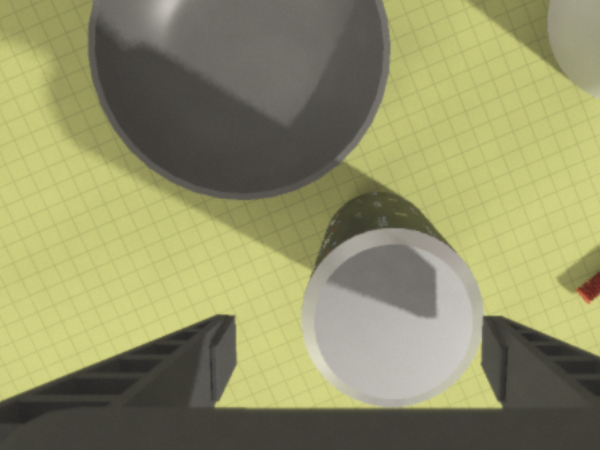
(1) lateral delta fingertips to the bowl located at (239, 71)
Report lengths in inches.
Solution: The lateral shift required before the jaws line up with the bowl located at (239, 71) is 2.2 inches left.
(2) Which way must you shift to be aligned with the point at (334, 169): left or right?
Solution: Relative to the end effector, the point at (334, 169) falls on the left.
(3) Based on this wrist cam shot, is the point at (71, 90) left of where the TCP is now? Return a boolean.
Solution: true
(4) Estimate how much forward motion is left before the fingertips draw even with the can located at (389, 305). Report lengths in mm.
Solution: The remaining forward travel before the fingers are even with the can located at (389, 305) is 15 millimeters.
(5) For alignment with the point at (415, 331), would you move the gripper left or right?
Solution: The side of the gripper that the point at (415, 331) is on is the right.
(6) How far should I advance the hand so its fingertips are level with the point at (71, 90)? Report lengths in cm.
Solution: For the fingertips to be even with the point at (71, 90), the arm must advance 15.2 centimeters.
